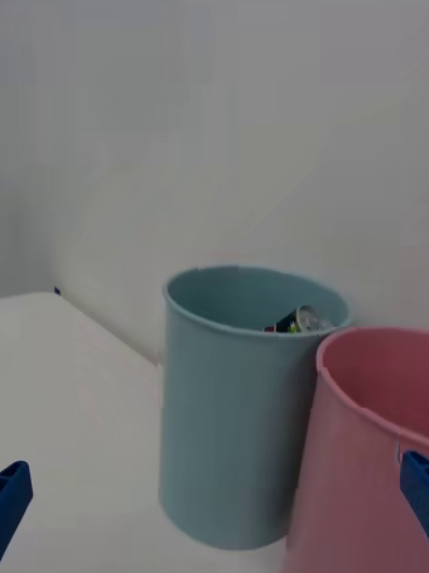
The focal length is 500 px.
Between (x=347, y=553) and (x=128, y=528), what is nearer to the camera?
(x=347, y=553)

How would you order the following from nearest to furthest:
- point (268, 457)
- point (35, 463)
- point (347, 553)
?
point (347, 553) → point (268, 457) → point (35, 463)

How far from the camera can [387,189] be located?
435 millimetres

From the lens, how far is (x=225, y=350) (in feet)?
1.207

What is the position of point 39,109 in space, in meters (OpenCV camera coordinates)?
(-0.321, -0.324, 0.936)

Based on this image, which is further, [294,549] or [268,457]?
[268,457]

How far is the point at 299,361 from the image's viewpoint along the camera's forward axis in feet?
1.212

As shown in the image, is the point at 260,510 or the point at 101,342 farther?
the point at 101,342

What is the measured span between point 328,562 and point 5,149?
1.054 meters

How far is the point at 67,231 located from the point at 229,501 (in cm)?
64.4

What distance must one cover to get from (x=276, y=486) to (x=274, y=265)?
234 millimetres

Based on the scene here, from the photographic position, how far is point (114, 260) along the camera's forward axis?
80.8cm

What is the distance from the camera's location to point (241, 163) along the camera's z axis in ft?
1.851

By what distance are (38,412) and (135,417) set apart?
4.64 inches

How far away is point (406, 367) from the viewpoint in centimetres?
38.6

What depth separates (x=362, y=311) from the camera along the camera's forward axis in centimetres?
46.9

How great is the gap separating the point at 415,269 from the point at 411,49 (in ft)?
0.572

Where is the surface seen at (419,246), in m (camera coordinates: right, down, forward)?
(0.172, -0.033, 0.420)

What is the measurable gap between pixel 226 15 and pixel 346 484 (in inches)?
19.26

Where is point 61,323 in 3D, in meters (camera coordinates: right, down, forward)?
(-0.257, 0.063, 0.829)

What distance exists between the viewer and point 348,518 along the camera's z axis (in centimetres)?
29.7

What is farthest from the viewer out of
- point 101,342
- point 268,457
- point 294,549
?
point 101,342

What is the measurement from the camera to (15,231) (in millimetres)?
1126
